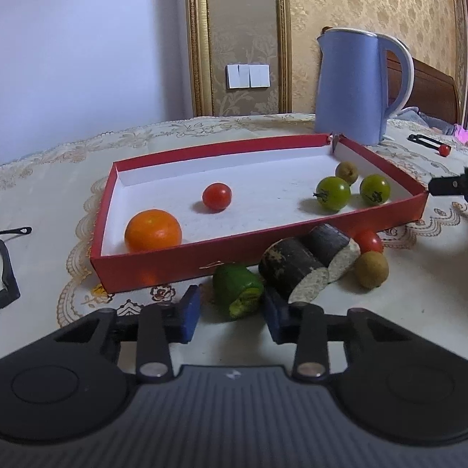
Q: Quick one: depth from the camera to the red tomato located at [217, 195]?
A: 24.3 cm
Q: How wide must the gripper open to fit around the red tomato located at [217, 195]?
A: 2.6 cm
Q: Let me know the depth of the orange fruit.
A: 18.0 cm
